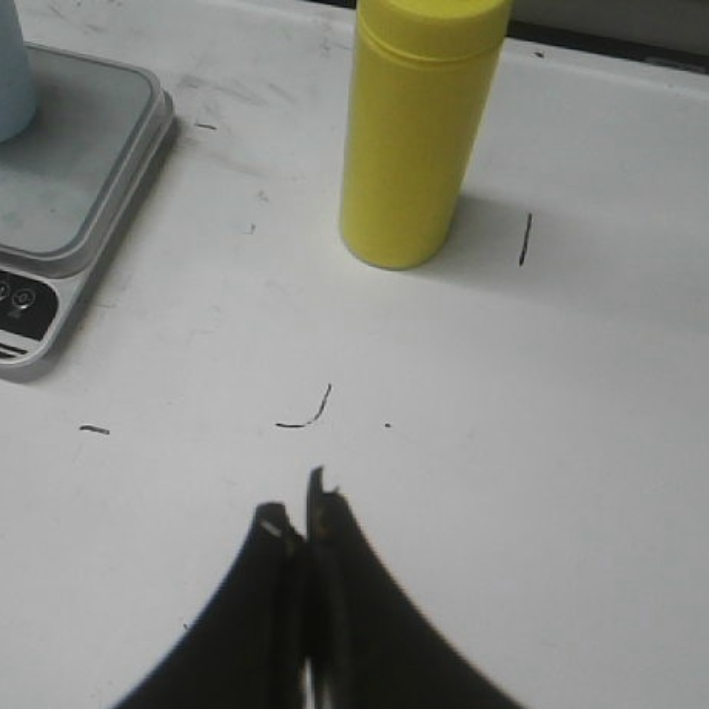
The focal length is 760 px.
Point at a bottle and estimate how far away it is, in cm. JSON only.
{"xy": [426, 54], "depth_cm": 29.5}
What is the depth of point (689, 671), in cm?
32.7
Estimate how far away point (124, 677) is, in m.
0.33
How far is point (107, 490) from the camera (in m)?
0.37
